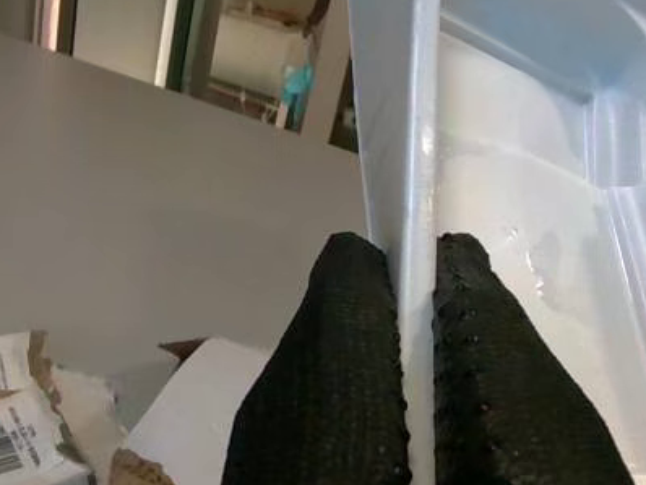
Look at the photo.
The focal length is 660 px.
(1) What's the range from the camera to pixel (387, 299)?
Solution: 7.4 cm
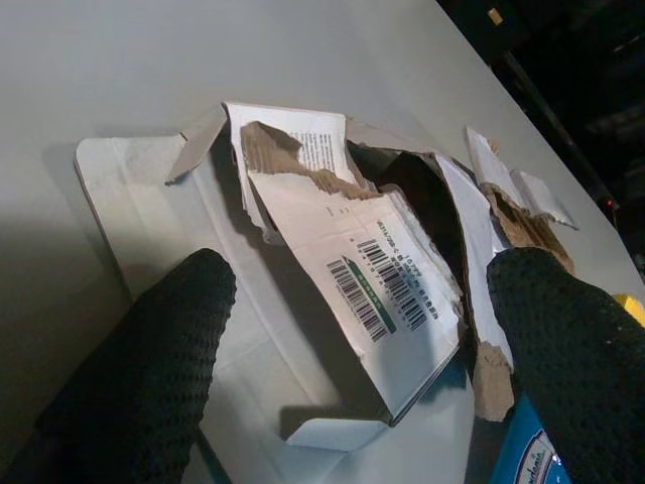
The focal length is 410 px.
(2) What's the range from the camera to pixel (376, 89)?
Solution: 26.2 cm
